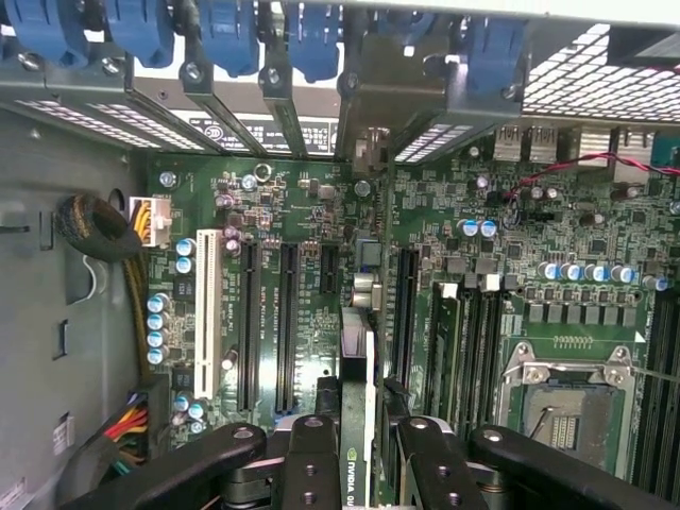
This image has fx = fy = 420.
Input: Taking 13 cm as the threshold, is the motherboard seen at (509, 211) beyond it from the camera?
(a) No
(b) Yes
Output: (b)
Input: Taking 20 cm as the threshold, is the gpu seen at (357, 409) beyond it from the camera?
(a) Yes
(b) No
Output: (b)
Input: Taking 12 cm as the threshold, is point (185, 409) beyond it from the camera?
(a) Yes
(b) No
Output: (a)
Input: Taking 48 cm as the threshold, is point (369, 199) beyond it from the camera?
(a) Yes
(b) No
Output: (b)
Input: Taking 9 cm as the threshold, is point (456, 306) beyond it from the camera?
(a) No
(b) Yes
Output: (b)
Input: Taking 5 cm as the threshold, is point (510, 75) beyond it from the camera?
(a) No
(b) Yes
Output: (b)
